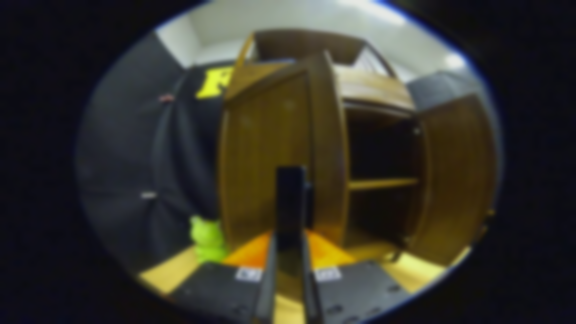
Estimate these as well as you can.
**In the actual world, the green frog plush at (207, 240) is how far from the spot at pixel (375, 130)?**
roughly 0.83 meters

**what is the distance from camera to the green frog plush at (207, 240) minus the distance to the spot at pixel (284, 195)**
roughly 0.25 meters

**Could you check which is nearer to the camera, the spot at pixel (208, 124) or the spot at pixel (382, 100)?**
the spot at pixel (382, 100)

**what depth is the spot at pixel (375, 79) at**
roughly 0.30 meters

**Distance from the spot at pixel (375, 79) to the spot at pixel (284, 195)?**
roughly 0.45 meters

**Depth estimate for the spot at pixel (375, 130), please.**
roughly 0.54 meters

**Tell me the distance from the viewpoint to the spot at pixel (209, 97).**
roughly 0.76 meters

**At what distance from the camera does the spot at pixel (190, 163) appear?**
roughly 0.73 meters

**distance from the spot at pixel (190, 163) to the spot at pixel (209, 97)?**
roughly 0.50 meters

